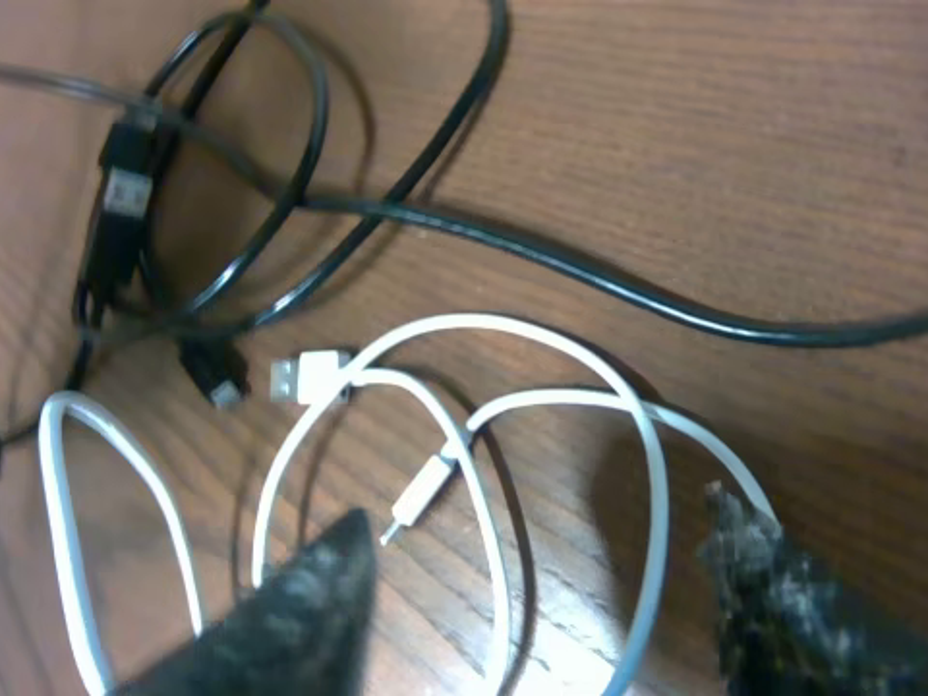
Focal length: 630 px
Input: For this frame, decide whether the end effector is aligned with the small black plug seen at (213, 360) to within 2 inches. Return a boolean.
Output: False
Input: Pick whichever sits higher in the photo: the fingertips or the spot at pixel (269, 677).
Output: The fingertips are higher in the photo.
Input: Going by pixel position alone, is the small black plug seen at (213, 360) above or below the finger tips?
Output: The small black plug seen at (213, 360) appears above the finger tips in the photo.
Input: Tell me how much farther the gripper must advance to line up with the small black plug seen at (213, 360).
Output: Around 4.0 inches forward.
